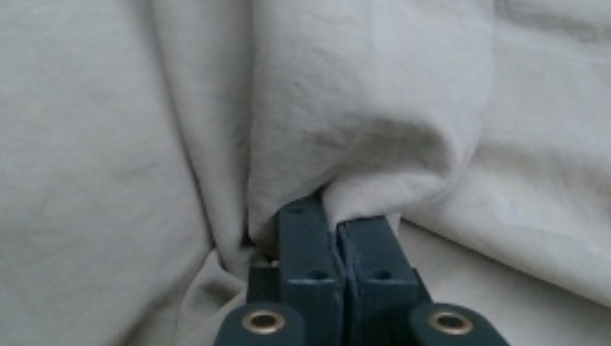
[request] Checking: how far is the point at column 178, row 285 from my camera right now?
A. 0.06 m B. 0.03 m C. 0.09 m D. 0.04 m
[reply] C
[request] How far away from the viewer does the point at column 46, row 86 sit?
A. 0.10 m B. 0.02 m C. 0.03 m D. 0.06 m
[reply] A
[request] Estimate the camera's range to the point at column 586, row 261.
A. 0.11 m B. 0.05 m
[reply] A
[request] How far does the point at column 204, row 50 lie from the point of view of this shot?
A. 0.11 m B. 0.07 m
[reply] A
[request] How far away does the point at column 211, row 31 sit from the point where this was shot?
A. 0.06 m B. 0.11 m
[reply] B
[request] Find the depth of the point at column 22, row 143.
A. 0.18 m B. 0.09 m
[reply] B
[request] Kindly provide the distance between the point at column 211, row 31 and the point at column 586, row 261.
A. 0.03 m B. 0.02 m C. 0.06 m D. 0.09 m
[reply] D
